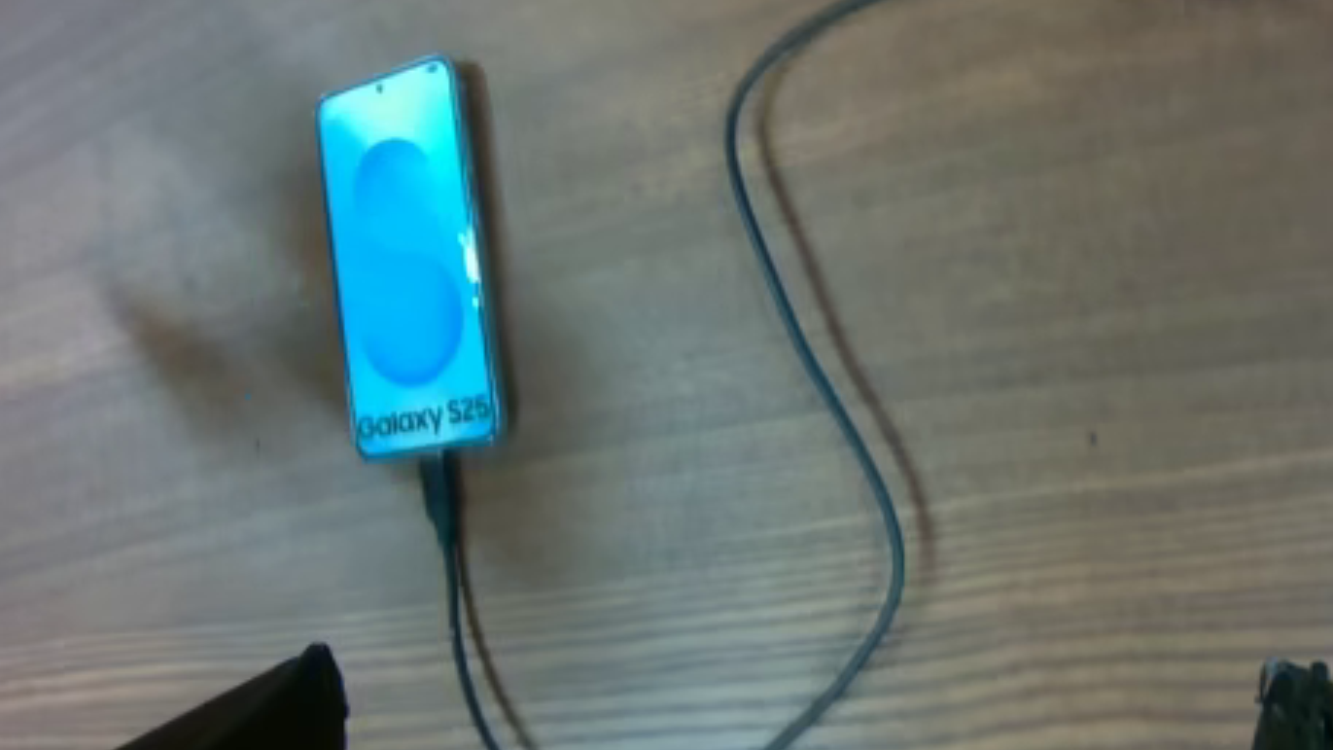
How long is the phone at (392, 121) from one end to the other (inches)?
I'd guess 5.7 in.
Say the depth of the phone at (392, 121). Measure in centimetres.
The camera is 36.3 cm from the phone at (392, 121).
